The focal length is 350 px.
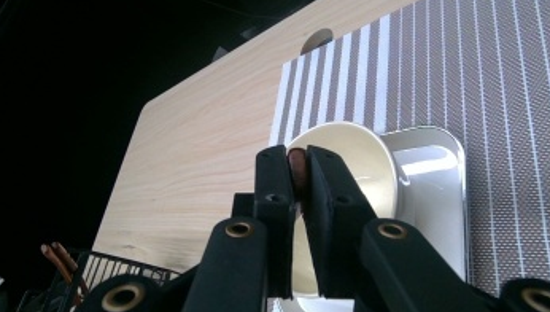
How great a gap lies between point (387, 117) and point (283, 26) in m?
0.26

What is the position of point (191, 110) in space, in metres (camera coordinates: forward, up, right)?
(0.612, 0.081, -0.150)

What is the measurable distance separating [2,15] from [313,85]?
1.24m

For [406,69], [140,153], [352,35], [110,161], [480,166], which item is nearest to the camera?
[480,166]

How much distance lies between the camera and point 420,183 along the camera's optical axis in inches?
10.20

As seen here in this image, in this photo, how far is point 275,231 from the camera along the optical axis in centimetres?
7.8

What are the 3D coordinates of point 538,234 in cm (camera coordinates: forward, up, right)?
(20.1, -4.4, 14.8)

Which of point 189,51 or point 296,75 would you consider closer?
point 296,75

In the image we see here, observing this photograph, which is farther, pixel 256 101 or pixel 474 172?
pixel 256 101

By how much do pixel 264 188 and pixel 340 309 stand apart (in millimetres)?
217

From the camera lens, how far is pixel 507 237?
0.21 meters

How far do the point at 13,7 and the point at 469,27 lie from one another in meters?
1.39

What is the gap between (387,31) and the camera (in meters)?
0.34

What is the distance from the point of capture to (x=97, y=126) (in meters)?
1.28

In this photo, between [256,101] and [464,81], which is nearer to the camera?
[464,81]

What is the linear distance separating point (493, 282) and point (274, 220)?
19.0 centimetres

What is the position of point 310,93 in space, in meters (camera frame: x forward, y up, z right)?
(0.393, 0.071, 0.040)

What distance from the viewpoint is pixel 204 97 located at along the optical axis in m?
0.60

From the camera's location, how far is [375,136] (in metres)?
0.22

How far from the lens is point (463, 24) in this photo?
0.937 feet

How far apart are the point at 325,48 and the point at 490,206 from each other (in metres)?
0.25

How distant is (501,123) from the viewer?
23.7 cm

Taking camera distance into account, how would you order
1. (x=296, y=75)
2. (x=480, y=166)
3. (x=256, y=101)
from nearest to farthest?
(x=480, y=166), (x=296, y=75), (x=256, y=101)
